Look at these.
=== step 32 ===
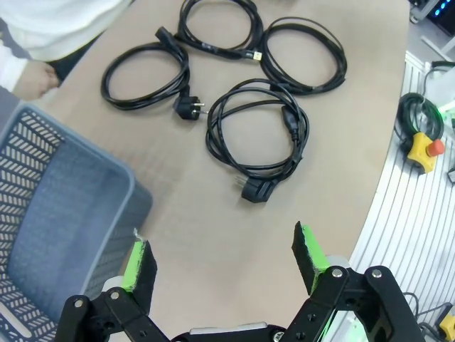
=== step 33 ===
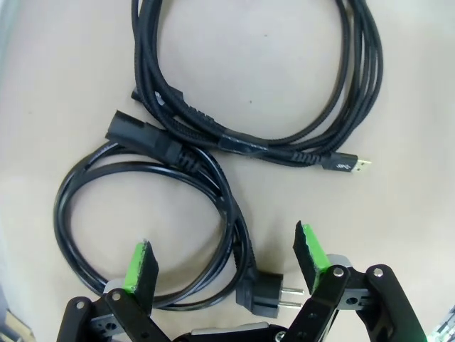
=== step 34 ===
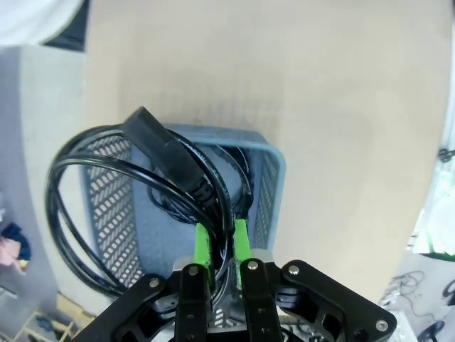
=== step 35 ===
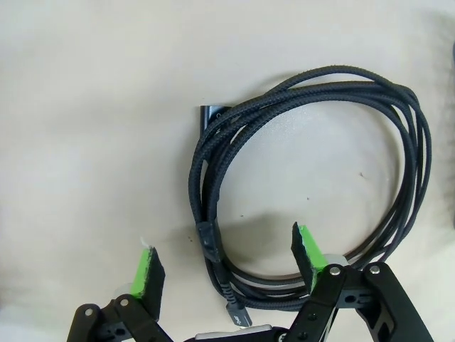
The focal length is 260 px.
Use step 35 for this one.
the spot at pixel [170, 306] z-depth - 175 millimeters.
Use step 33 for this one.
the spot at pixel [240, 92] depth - 162 millimeters.
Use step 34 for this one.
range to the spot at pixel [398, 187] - 368 millimeters.
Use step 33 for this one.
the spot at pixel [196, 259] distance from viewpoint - 197 millimeters.
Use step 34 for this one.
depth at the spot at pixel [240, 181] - 378 millimeters.
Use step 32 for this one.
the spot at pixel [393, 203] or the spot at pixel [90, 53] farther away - The spot at pixel [393, 203].
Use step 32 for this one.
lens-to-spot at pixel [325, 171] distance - 391 millimeters.
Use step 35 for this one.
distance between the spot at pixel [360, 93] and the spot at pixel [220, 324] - 195 millimeters.
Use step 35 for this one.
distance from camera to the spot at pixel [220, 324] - 185 millimeters.
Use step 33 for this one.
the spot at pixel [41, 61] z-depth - 148 millimeters.
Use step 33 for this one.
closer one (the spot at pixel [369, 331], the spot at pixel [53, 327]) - The spot at pixel [369, 331].
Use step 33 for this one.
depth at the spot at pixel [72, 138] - 167 millimeters.
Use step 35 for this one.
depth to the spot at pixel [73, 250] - 155 millimeters.
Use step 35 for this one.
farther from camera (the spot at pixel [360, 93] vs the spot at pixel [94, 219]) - The spot at pixel [94, 219].
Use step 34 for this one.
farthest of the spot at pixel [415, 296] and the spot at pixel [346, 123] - The spot at pixel [415, 296].
